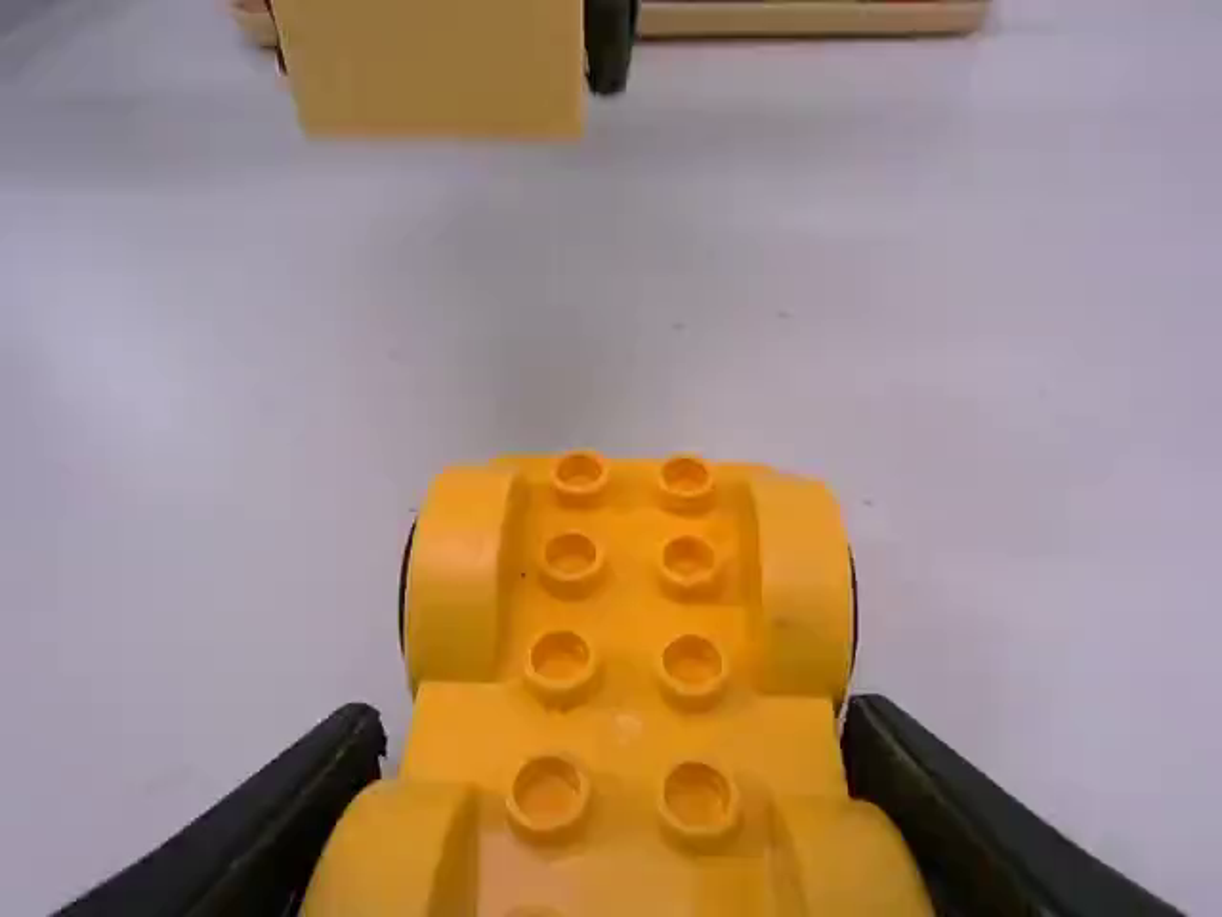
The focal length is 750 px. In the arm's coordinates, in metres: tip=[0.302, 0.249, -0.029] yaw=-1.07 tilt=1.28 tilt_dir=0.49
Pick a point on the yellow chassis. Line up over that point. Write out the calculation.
Yellow chassis: pixel (629, 554)
Going straight down, the gripper lands at: (618, 742)
Offset right in the picture ≈ 0.001 m
Offset up in the picture ≈ 0.021 m
Picture right, in the arm's axes = (cos(yaw), sin(yaw)) = (cos(-1.07), sin(-1.07)) = (0.480, -0.877)
Picture up, in the arm's axes = (-sin(yaw), cos(yaw)) = (0.877, 0.480)
Move = offset right × picture right + offset up × picture up = 0.001 × (0.480, -0.877) + 0.021 × (0.877, 0.480) = (0.019, 0.009) m
New position = tip + move = (0.302, 0.249) + (0.019, 0.009) = (0.321, 0.258) m
Length of the move = √(0.019² + 0.009²) = 0.021 m
Lined up before the move (within 0.02 m)? 0.021 ≥ 0.02, so no
